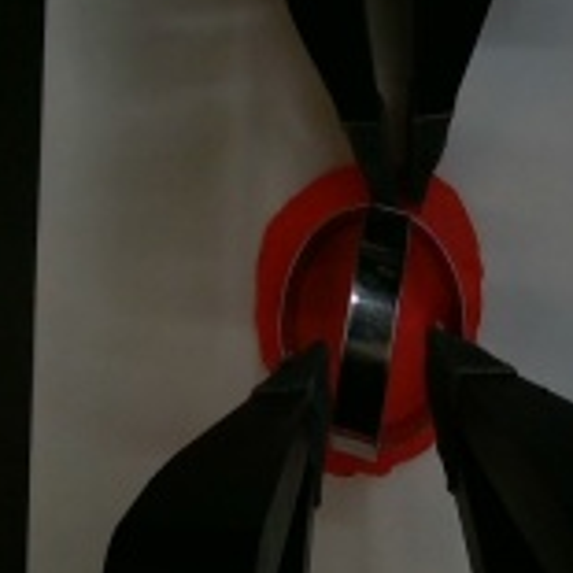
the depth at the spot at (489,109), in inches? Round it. 8 in
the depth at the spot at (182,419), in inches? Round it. 9 in
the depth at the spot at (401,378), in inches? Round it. 8 in
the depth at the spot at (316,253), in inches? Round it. 8 in
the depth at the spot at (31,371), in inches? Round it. 9 in
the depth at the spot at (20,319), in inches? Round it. 9 in
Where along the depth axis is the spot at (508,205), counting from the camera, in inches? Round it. 8 in
